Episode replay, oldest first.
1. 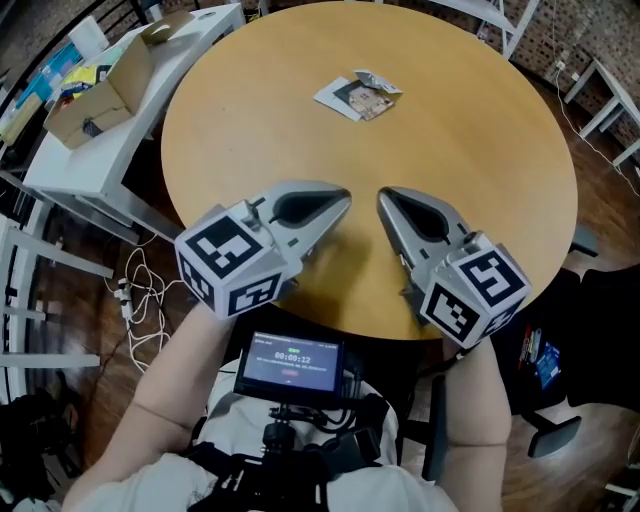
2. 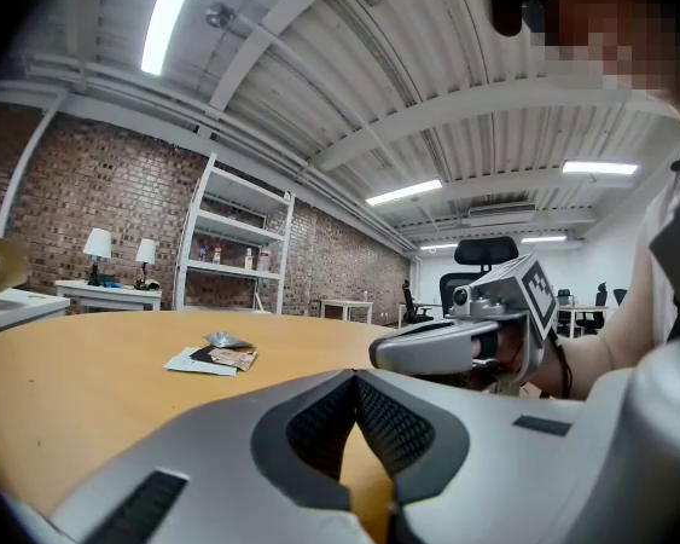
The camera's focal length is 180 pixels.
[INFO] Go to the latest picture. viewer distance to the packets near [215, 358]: 0.23 m
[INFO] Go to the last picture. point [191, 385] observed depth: 0.15 m
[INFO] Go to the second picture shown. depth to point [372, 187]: 3.26 m
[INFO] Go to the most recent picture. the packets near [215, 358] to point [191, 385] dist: 0.08 m
